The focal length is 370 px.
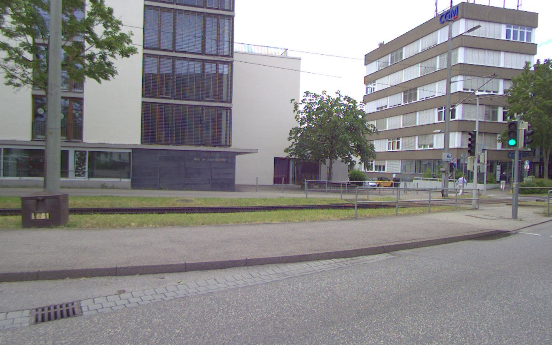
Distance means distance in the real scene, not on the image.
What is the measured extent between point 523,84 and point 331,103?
21606 mm

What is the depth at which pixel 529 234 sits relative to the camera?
9.89 meters

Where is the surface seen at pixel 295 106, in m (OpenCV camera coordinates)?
(1.72, -5.68, 33.45)

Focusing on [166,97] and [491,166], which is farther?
[491,166]

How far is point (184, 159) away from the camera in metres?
20.8

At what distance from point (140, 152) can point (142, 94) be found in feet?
11.7

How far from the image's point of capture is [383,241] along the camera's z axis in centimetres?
771

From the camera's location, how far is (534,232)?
1029 centimetres

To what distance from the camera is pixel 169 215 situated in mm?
9656

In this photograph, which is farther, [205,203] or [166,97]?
[166,97]

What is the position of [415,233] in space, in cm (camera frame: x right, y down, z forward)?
(320, 134, 879)

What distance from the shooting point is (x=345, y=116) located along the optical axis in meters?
26.7

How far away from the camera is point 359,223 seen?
387 inches

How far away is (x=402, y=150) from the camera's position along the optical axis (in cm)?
5668

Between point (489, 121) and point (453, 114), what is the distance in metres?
4.96

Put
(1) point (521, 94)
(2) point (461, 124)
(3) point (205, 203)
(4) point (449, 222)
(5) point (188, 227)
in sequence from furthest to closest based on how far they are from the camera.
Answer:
(2) point (461, 124) > (1) point (521, 94) > (3) point (205, 203) > (4) point (449, 222) > (5) point (188, 227)

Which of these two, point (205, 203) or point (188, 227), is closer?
point (188, 227)

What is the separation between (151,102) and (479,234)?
17911 millimetres

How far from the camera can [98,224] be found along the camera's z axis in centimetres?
790

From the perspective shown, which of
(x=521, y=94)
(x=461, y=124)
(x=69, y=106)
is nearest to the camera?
(x=69, y=106)

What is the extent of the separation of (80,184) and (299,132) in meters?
17.1

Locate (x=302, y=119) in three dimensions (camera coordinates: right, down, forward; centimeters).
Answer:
(195, -390, 2855)

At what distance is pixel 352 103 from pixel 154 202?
17.9 metres
